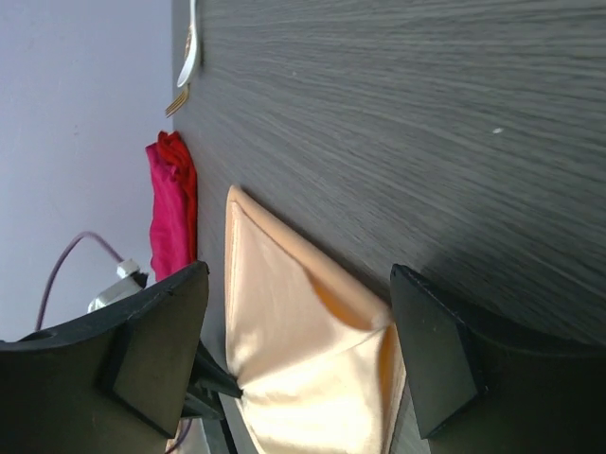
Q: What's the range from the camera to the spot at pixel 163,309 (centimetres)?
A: About 10.0 centimetres.
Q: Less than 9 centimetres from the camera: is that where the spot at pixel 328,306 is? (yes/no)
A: No.
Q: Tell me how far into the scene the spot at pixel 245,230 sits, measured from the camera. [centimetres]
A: About 32.5 centimetres.
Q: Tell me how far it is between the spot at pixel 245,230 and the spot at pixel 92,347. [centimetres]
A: About 25.8 centimetres.
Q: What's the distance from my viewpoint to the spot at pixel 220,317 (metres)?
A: About 0.473 metres.
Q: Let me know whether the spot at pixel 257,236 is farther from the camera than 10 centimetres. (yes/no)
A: Yes.
